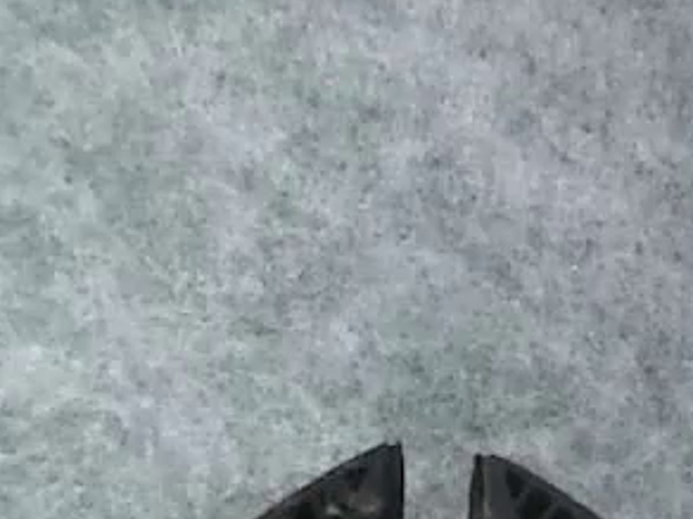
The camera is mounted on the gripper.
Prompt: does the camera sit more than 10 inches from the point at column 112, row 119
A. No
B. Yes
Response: A. No

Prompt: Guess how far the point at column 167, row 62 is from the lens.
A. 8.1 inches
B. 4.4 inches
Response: A. 8.1 inches

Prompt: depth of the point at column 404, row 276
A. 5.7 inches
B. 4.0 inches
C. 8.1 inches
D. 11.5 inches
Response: C. 8.1 inches

